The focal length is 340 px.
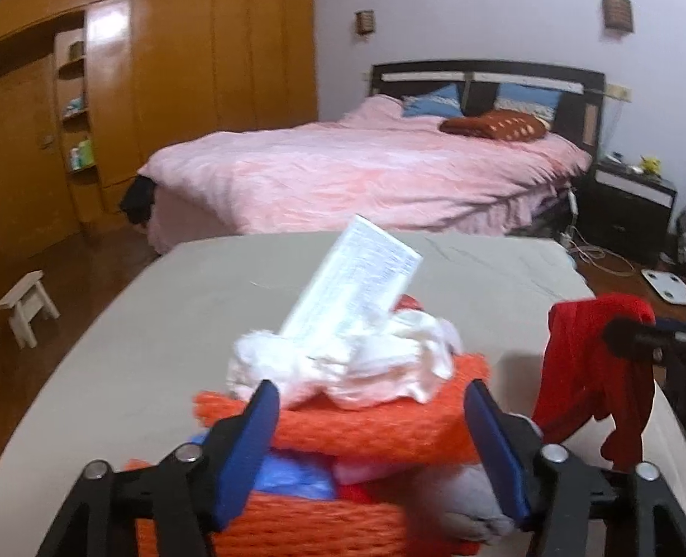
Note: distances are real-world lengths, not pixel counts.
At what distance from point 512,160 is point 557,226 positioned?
614 millimetres

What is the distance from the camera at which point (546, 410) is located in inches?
6.08

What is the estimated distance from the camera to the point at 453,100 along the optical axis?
213.5 centimetres

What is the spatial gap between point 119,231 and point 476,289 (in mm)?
3013

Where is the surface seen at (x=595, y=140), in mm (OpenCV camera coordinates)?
(1495, -879, 1548)

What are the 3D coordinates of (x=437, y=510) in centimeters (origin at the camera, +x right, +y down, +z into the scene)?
(3.9, 10.0, 11.9)

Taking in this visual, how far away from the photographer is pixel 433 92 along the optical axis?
2283 millimetres

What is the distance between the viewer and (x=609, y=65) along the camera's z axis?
129.8cm

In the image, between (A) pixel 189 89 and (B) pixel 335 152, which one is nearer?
(B) pixel 335 152

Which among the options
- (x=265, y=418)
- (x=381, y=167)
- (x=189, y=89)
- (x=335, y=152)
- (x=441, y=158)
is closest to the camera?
(x=265, y=418)

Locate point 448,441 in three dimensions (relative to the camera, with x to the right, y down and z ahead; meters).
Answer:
(0.043, 0.067, 0.125)

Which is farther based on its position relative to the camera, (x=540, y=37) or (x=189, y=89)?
(x=189, y=89)

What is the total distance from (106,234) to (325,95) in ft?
8.371

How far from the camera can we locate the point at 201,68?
2.475 m

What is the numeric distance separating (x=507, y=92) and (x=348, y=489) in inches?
92.75

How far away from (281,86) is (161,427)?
3.603 metres

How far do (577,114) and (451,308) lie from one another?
6.849 feet

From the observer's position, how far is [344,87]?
3.073 m

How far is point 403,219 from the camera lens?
2.232 feet

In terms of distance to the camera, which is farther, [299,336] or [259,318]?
[259,318]

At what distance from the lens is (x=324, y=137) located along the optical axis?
4.975 ft

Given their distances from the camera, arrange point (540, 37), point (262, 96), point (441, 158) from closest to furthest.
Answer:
point (441, 158) → point (540, 37) → point (262, 96)

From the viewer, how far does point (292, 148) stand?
1149 millimetres
